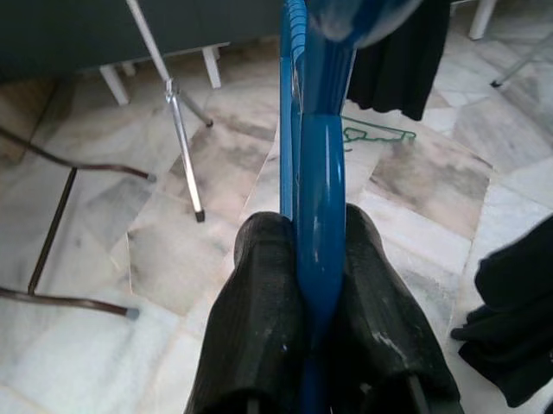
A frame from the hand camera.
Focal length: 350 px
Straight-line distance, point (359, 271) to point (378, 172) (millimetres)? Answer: 1015 millimetres.
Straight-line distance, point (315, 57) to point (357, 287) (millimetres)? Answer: 43 millimetres.
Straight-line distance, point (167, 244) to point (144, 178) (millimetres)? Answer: 278 millimetres.
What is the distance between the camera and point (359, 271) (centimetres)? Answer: 6.3 centimetres.
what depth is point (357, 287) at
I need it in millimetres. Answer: 59 millimetres.
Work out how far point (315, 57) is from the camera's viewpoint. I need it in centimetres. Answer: 6.5 centimetres.
